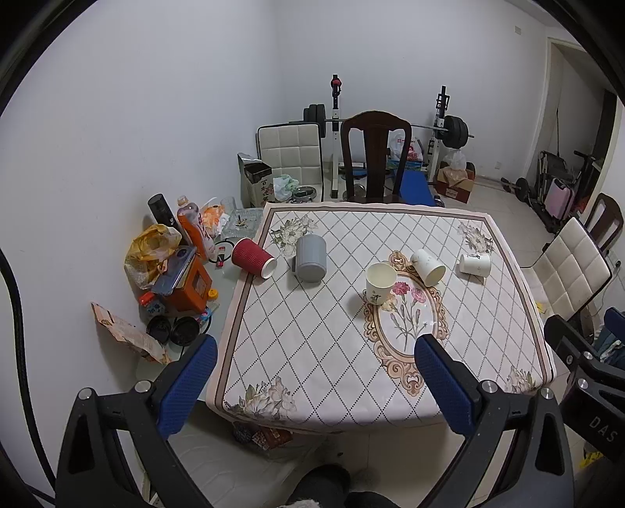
Query: Seen from the camera, which direction should I sweep my arm to get from the cream paper cup at (380,283) over to the red ribbed cup at (253,258): right or left?
Result: Left
Query: Counting sideways only, which of the cream paper cup at (380,283) or the red ribbed cup at (253,258) sits farther from the left side of the frame?
Result: The cream paper cup
Query: Of the left or right border of the picture, which does the white cup at (428,267) sit away from?
Result: Left
Query: If the white cup at (428,267) is towed to the left on screen, is it being pulled toward the grey cup at (311,258)?
Result: Yes
